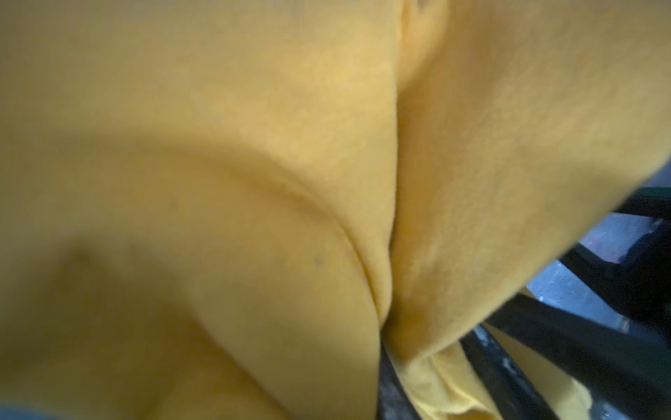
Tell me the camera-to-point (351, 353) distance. ~0.064 metres.
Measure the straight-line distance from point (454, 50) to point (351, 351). ~0.079 metres.
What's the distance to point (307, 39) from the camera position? ~0.059 metres.
